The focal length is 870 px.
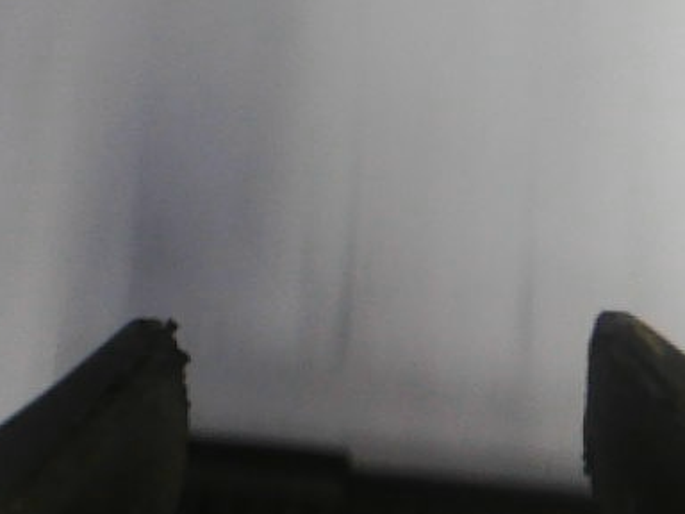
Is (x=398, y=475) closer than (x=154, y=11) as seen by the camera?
Yes

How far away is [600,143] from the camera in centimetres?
27.2

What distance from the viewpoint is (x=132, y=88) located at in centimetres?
30.2

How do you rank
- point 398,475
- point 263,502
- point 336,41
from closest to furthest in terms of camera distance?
1. point 263,502
2. point 398,475
3. point 336,41

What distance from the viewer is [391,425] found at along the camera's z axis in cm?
27.8

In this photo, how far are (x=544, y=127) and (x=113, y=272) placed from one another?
0.150 meters

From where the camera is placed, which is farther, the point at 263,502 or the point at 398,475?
the point at 398,475

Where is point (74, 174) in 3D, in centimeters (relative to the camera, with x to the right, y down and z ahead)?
(-9.2, -2.9, 30.3)

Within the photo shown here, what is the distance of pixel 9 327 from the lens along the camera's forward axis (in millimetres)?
303

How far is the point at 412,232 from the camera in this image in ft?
0.923

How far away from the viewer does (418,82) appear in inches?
11.20

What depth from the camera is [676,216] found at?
0.267 m

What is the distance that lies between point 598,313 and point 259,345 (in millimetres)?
107

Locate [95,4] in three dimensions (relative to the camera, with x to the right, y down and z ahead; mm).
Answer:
(-87, -89, 307)

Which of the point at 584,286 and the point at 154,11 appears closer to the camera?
the point at 584,286

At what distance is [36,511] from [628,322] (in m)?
0.071

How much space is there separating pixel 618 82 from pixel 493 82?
0.129 ft

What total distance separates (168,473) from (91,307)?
199mm

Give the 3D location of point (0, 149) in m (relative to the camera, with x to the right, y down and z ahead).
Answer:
(-0.119, -0.038, 0.308)

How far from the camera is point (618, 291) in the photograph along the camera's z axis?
0.268 m

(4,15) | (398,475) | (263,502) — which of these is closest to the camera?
(263,502)

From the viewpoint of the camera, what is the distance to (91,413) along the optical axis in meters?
0.092
